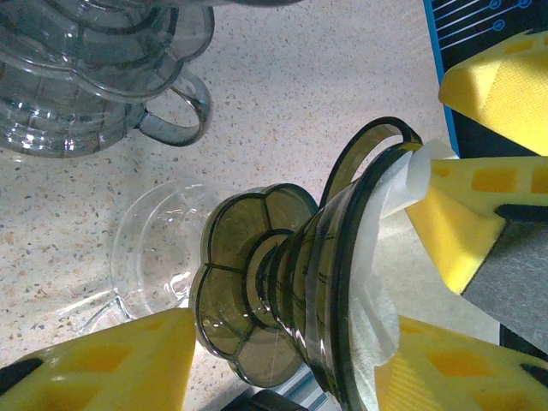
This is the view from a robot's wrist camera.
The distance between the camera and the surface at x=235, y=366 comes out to 143 mm.
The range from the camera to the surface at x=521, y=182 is 86 mm.
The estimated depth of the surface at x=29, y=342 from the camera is 176 mm.
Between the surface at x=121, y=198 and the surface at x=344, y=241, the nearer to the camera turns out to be the surface at x=344, y=241.
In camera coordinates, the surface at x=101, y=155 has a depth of 209 mm.
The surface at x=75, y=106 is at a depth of 151 mm.
